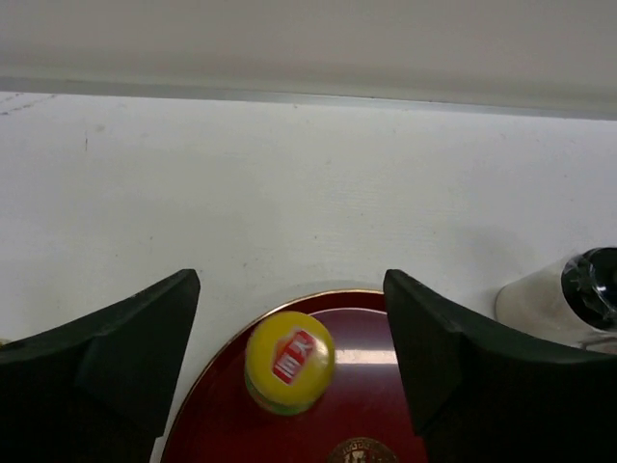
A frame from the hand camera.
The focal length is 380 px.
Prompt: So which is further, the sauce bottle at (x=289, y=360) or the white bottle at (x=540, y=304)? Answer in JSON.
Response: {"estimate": "white bottle"}

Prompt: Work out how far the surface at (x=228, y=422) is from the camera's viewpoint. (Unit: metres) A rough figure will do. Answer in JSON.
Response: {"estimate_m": 0.29}

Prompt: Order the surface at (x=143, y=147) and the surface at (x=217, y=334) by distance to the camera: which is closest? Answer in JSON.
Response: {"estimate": "surface at (x=217, y=334)"}

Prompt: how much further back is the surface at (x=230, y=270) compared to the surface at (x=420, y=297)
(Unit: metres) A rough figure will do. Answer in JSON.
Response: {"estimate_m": 0.24}

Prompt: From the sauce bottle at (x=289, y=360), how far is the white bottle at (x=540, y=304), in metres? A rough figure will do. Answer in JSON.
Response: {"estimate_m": 0.26}

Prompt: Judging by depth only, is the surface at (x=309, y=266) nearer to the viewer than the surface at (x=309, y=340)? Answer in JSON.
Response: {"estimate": false}

